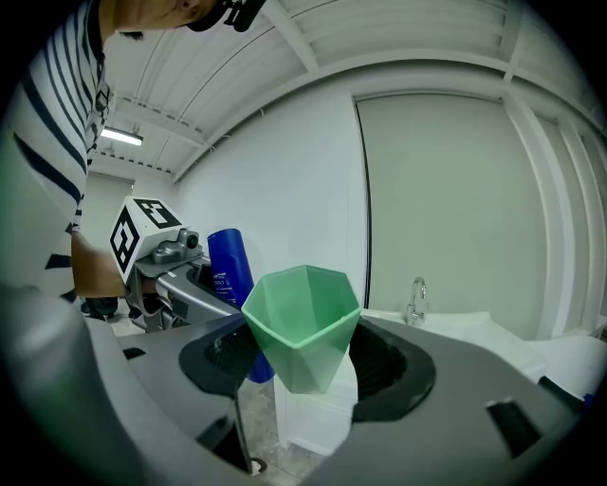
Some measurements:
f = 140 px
farthest of point [330, 161] and point [321, 292] - point [330, 161]
estimated depth of point [231, 174] - 148.0 cm
measured depth of point [226, 124] - 139.6 cm
